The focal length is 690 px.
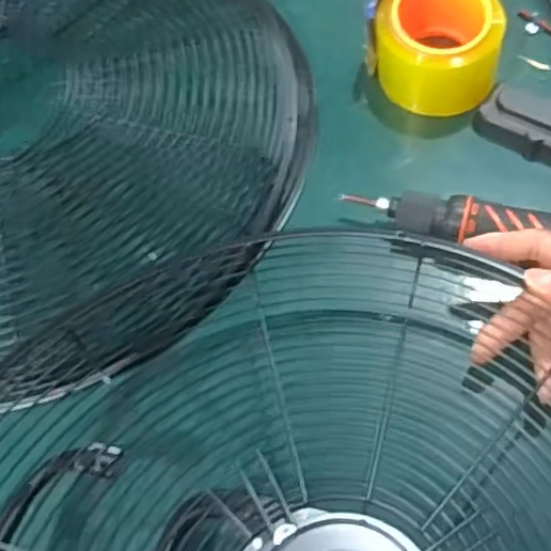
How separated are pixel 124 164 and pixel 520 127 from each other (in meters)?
0.30

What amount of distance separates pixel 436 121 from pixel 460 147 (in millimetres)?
35

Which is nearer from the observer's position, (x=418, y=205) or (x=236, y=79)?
(x=418, y=205)

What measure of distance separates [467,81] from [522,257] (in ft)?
0.60

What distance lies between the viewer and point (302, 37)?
0.61 m

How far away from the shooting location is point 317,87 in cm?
58.3

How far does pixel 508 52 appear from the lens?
0.57 meters

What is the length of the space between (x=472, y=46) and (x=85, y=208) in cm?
31.7

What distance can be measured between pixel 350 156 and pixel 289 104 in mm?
72

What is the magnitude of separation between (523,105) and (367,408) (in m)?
0.27

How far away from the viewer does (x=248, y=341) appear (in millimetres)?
484

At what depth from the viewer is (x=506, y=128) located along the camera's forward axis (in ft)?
1.71

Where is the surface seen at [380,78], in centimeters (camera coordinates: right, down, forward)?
(9.0, -16.8, 56.7)

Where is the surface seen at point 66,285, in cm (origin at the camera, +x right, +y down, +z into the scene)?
(-13.2, 0.5, 47.9)

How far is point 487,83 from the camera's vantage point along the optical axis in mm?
540

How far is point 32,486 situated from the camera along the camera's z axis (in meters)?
0.43

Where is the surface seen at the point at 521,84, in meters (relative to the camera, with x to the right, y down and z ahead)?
(0.212, -0.165, 0.556)

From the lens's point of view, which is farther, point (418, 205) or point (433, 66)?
point (433, 66)

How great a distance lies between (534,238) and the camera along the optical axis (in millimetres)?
425

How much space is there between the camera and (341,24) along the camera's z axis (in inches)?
24.08
